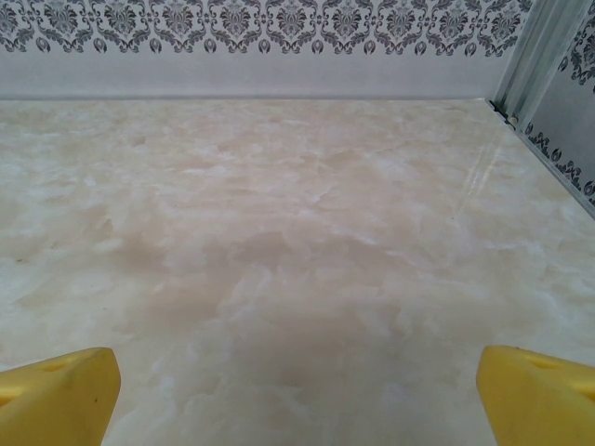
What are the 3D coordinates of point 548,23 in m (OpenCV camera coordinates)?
(0.273, -0.222, 0.394)

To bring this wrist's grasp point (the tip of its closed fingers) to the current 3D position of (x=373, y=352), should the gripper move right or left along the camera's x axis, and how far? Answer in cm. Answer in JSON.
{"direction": "right", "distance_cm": 4.0}

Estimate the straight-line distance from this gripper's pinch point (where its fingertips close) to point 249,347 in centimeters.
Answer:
11.1

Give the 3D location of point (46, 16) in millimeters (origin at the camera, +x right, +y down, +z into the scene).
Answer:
(-260, -219, 376)

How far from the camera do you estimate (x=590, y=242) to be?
0.264 m

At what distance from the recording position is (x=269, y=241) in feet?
0.834

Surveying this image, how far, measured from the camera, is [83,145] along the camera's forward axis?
1.089 feet

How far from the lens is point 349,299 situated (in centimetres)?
22.2

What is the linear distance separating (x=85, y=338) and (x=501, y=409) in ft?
0.653

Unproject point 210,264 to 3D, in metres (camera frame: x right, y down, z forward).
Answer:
(-0.057, 0.024, 0.238)

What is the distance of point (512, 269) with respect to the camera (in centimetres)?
24.3

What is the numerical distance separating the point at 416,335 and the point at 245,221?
0.138 metres

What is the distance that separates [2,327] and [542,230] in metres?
0.359

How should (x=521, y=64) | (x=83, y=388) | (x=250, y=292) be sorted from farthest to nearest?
(x=521, y=64) > (x=250, y=292) > (x=83, y=388)

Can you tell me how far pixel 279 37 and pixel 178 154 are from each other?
0.185m

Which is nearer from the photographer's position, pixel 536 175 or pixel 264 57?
pixel 536 175

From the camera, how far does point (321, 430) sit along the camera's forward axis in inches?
6.63

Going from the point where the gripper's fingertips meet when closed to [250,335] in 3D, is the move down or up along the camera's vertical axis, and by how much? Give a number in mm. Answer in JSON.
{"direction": "down", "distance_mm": 25}

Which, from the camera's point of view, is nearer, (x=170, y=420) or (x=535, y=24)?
(x=170, y=420)

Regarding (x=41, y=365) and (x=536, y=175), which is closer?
(x=41, y=365)

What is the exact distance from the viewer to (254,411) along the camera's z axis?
0.174 metres

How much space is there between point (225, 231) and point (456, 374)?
16.8cm

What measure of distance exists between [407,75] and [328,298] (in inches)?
13.26

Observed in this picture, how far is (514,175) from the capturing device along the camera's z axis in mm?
324

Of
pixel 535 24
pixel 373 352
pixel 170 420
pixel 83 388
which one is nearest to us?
pixel 83 388

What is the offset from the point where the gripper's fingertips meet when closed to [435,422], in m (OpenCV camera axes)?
(0.065, 0.058, 0.079)

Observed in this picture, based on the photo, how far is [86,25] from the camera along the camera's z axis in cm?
38.4
